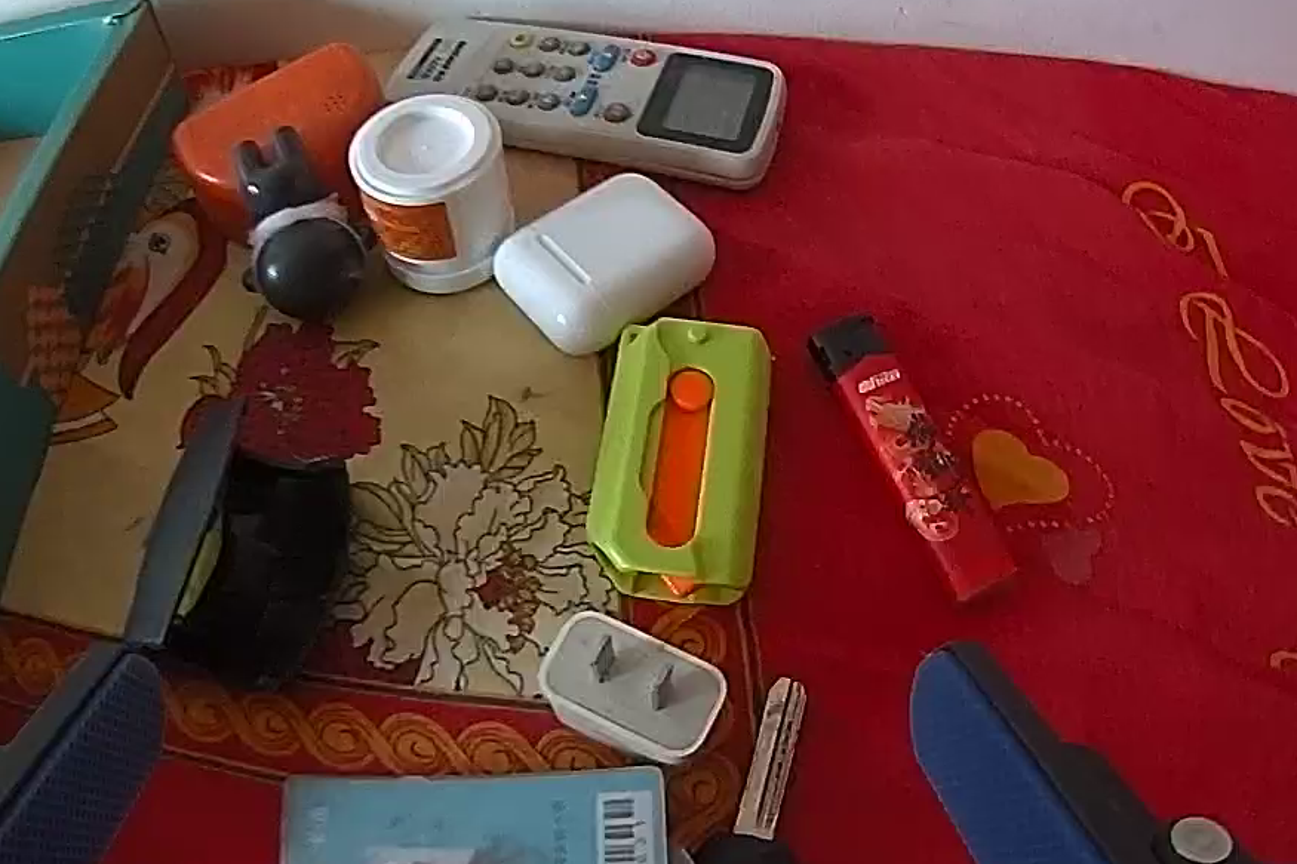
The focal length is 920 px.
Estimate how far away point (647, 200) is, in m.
0.26
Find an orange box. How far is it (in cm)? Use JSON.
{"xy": [276, 108], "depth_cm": 27.1}
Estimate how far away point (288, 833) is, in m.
0.19
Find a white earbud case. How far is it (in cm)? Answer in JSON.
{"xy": [606, 257], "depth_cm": 24.9}
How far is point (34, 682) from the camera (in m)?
0.22
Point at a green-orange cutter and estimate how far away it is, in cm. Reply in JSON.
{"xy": [682, 467], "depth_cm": 21.6}
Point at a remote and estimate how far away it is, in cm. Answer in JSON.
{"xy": [592, 95], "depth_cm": 29.2}
